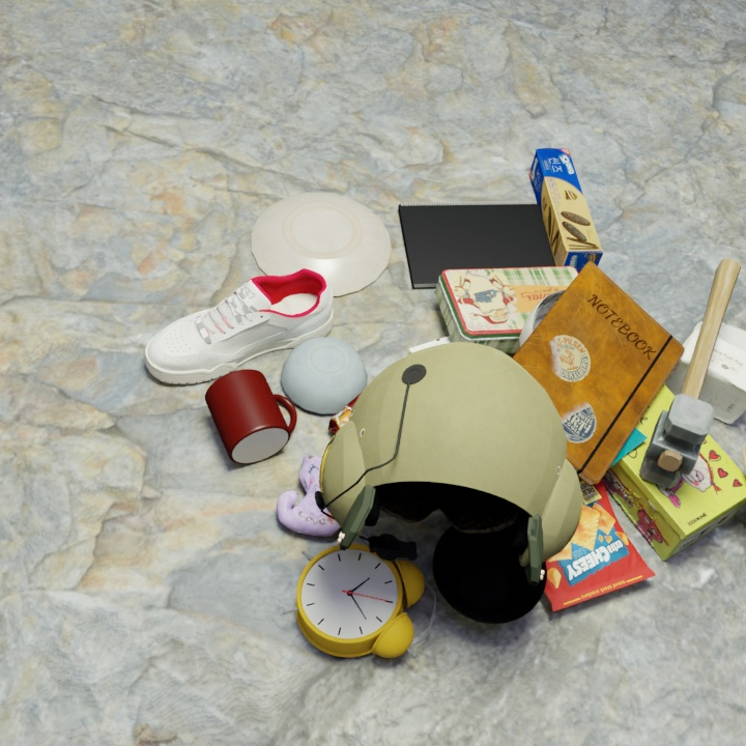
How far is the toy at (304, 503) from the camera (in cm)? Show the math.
Edge pixels: (310, 455), (309, 537)
Real size ~ 9.2 cm
Size in the image = sqrt((310 - 309)**2 + (537 - 455)**2) = 82 px
Focal length ~ 950 px
Depth = focal length * real size / size in the image = 950 * 9.2 / 82 = 106.6 cm
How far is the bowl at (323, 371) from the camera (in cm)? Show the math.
Edge pixels: (280, 376), (367, 376)
Real size ~ 10.6 cm
Size in the image = 367 - 280 = 87 px
Depth = focal length * real size / size in the image = 950 * 10.6 / 87 = 115.7 cm
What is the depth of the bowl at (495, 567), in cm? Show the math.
Edge pixels: (434, 581), (544, 581)
Real size ~ 12.0 cm
Size in the image = 544 - 434 = 110 px
Depth = focal length * real size / size in the image = 950 * 12.0 / 110 = 103.6 cm
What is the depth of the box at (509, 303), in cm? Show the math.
Edge pixels: (435, 285), (571, 282)
Real size ~ 17.7 cm
Size in the image = sqrt((571 - 435)**2 + (285 - 282)**2) = 136 px
Depth = focal length * real size / size in the image = 950 * 17.7 / 136 = 123.6 cm
